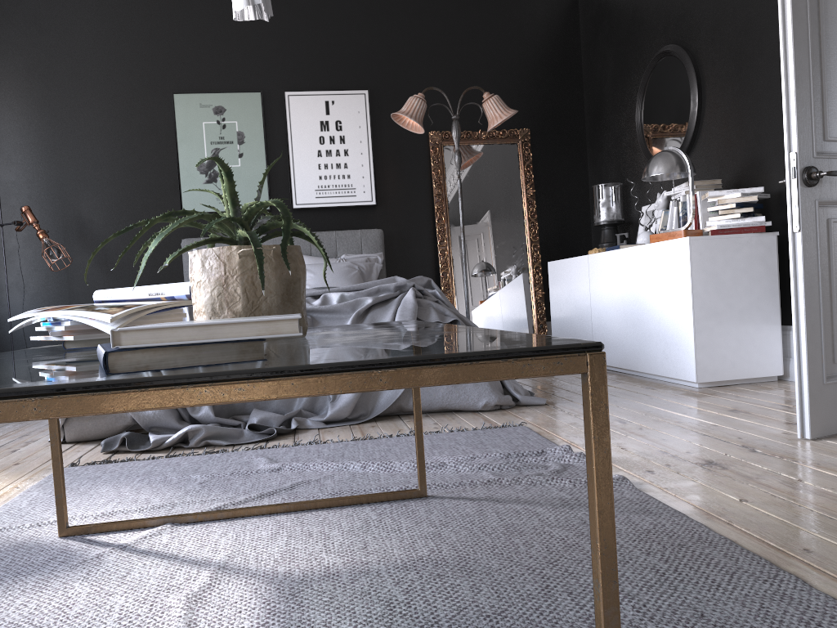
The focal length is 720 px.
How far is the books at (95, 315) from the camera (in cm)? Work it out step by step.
Endpoints: (9, 321), (191, 302)
Actual span ~ 42.4 cm
Apparent span = sqrt((191 - 9)**2 + (321 - 302)**2) = 183 px
Distance from the camera = focal length * actual span / apparent span = 720 * 42.4 / 183 = 166.8 cm
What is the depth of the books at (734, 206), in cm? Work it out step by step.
Endpoints: (706, 209), (761, 204)
Actual span ~ 33.1 cm
Apparent span = sqrt((761 - 706)**2 + (209 - 204)**2) = 55 px
Distance from the camera = focal length * actual span / apparent span = 720 * 33.1 / 55 = 433.3 cm
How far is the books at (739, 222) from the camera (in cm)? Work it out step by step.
Endpoints: (706, 225), (765, 218)
Actual span ~ 35.7 cm
Apparent span = sqrt((765 - 706)**2 + (225 - 218)**2) = 59 px
Distance from the camera = focal length * actual span / apparent span = 720 * 35.7 / 59 = 435.7 cm
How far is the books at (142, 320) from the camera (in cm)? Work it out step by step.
Endpoints: (42, 326), (187, 314)
Actual span ~ 34.9 cm
Apparent span = sqrt((187 - 42)**2 + (326 - 314)**2) = 145 px
Distance from the camera = focal length * actual span / apparent span = 720 * 34.9 / 145 = 173.3 cm
